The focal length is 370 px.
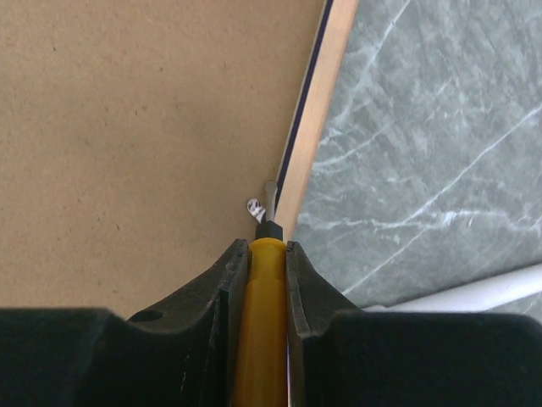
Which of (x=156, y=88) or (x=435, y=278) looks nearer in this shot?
(x=156, y=88)

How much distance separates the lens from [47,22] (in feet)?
0.493

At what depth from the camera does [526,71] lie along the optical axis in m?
0.292

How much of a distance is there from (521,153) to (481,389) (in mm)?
360

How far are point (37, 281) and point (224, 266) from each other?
118 mm

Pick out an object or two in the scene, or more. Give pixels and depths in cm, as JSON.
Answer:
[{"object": "clip", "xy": [257, 207], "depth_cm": 21.3}, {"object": "yellow-handled screwdriver", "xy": [261, 305], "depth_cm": 11.2}]

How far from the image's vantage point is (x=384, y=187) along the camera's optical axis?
26.3 cm

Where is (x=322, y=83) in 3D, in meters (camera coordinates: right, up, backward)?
(0.027, 0.064, -0.195)

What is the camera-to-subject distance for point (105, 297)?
0.191m

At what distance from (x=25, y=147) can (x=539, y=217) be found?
43.0 centimetres

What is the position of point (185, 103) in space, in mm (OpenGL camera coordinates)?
(-42, 49, -181)

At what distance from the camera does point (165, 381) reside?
0.051 meters

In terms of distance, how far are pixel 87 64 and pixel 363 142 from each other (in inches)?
6.51

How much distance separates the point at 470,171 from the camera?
0.975ft

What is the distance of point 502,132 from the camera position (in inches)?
11.83

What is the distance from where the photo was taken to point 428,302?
29.6cm

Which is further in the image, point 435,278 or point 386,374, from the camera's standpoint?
point 435,278

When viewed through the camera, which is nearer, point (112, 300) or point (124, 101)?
point (124, 101)
